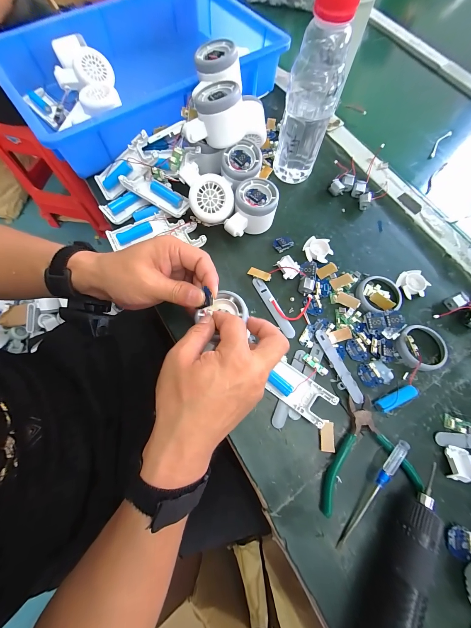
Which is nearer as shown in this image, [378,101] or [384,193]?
[384,193]

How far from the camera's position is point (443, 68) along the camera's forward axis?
499 millimetres

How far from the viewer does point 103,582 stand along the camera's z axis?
17.9 cm

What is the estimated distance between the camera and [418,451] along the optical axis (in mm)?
270

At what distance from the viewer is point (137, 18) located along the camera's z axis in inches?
17.49

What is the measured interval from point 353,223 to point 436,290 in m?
0.152

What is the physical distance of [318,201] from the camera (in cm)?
38.9

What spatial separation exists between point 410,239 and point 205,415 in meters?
0.392

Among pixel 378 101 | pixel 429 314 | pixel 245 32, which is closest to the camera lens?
pixel 429 314

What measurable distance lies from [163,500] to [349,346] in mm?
258

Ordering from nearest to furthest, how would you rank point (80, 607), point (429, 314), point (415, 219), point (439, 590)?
point (80, 607) < point (439, 590) < point (429, 314) < point (415, 219)

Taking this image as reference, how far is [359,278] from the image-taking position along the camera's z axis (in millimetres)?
341

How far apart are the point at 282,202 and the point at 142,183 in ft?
0.702

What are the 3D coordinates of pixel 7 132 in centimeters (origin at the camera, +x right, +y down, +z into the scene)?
(-76.8, -61.0, 80.1)

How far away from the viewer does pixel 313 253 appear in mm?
345

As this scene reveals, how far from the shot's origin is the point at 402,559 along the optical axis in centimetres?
21.7

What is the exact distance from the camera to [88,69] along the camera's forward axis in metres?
0.373

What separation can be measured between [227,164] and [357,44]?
272mm

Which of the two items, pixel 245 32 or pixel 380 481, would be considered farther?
pixel 245 32

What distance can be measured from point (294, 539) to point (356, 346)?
0.716 ft

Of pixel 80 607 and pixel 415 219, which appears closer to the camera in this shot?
pixel 80 607

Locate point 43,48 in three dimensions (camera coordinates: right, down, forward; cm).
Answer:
(-32.3, -44.8, 40.2)

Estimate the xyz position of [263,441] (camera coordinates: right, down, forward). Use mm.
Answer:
(31, 143, 268)
